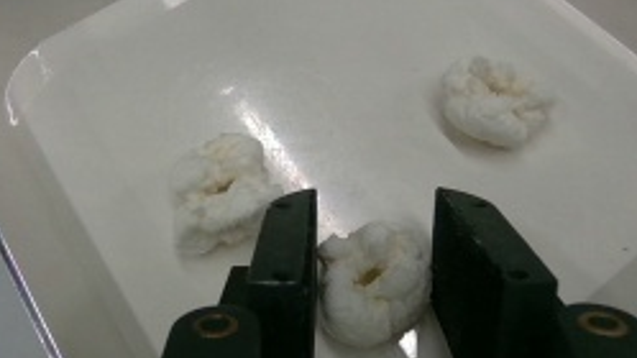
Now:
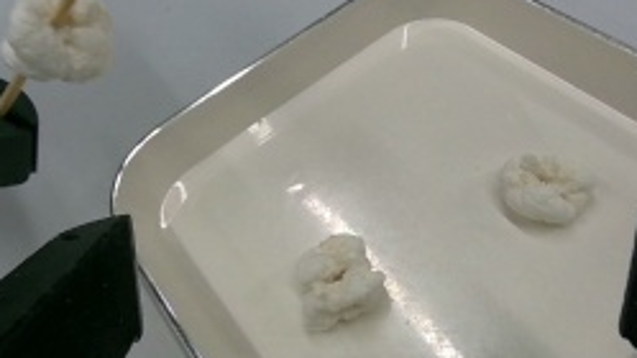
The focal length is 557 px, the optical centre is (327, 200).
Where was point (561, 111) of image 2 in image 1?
[524, 11]
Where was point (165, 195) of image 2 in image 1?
[16, 64]
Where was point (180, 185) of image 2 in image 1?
[37, 53]
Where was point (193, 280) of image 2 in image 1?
[40, 176]
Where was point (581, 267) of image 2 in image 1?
[524, 201]
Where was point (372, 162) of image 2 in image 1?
[287, 49]
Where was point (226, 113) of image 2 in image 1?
out of view
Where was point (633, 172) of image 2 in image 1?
[598, 93]
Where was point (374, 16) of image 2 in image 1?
out of view
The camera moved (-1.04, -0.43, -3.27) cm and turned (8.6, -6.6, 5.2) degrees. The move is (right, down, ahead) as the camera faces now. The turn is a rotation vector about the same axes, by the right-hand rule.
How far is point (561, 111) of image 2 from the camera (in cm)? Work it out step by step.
In image 1: (524, 11)
Lens distortion: small
Corrected for the turn = (524, 11) rotated by (-8.6, 6.6, -5.2) degrees = (575, 74)
Shift in y = 74 - 111 = -37 px
Pixels from centre = 74 - 200 = -126 px
Depth = (focal length * move down - pixels from centre * move ahead) / shift = (557 * (-0.43) - (-126) * (-3.27)) / (-37) = (-239.51 - 412.02) / (-37) = -651.53 / (-37) = 17.6 cm
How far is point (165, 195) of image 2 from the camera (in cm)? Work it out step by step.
In image 1: (16, 64)
Lens distortion: small
Corrected for the turn = (16, 64) rotated by (-8.6, 6.6, -5.2) degrees = (94, 179)
Shift in x = 94 - 165 = -71 px
Pixels from centre = 94 - 327 = -233 px
Depth = (focal length * move right - pixels from centre * move ahead) / shift = (557 * (-1.04) - (-233) * (-3.27)) / (-71) = (-579.28 - 761.91) / (-71) = -1341.19 / (-71) = 18.9 cm
